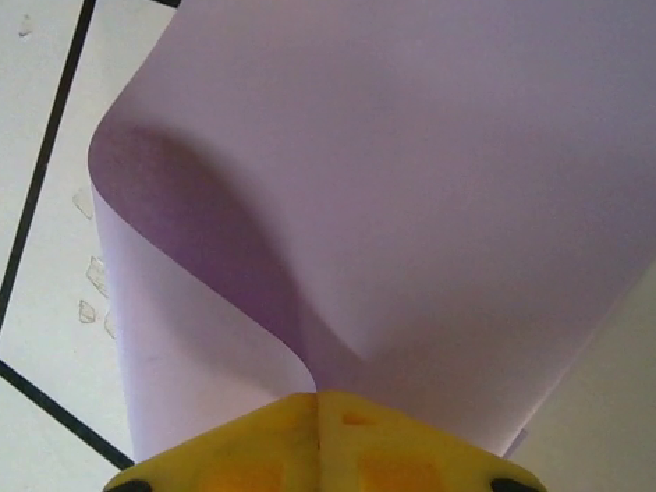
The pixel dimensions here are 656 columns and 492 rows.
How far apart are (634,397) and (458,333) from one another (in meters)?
0.03

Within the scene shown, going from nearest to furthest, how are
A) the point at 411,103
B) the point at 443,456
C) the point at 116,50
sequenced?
the point at 443,456 < the point at 411,103 < the point at 116,50

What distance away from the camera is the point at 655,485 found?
8.7 cm

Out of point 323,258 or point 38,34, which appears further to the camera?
point 38,34

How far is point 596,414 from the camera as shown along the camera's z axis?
89 mm

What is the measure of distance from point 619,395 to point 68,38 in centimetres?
13.4

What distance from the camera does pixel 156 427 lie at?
11.4 centimetres

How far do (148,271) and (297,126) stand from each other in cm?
4.2

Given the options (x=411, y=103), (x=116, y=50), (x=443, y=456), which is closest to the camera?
(x=443, y=456)

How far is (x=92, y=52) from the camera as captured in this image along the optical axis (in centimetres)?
12.3

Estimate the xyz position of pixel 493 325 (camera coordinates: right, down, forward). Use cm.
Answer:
(2.8, 1.3, 9.4)

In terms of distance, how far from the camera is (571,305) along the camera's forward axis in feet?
0.29

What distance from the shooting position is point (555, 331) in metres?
0.09

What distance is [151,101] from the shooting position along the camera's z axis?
114 mm

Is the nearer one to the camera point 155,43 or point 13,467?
point 155,43

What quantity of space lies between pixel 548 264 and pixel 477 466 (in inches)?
1.46

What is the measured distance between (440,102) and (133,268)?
0.07 meters

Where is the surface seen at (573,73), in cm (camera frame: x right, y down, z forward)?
(3.9, -2.7, 8.7)

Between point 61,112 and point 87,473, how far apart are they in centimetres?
8.6

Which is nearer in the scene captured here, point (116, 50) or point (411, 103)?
point (411, 103)

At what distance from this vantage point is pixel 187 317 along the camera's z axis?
10.9 cm

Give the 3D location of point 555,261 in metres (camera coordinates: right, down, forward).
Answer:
(0.036, 0.002, 0.090)

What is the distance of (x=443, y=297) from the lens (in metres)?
0.10
